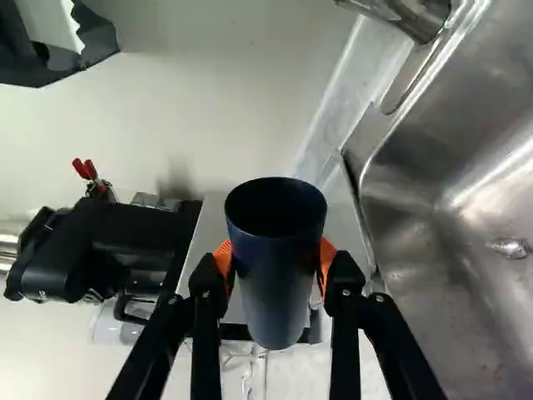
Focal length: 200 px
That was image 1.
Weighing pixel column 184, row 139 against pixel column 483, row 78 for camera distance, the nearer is pixel column 483, row 78.
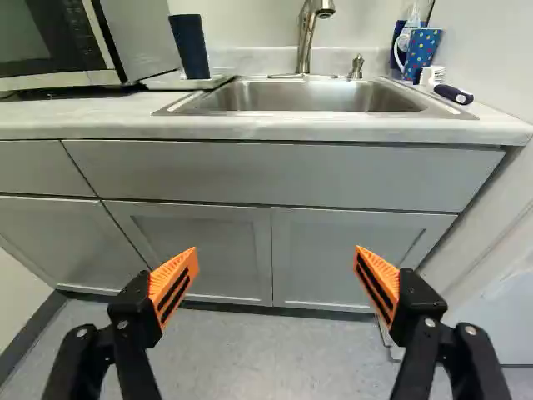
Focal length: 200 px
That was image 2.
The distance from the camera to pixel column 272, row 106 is seven hundred seventy millimetres.
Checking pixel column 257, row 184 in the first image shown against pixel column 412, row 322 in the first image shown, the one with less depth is pixel column 257, row 184 in the first image shown.
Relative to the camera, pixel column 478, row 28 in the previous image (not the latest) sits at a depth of two hundred thirty-three millimetres.
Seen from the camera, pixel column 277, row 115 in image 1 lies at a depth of four hundred eighty-seven millimetres.
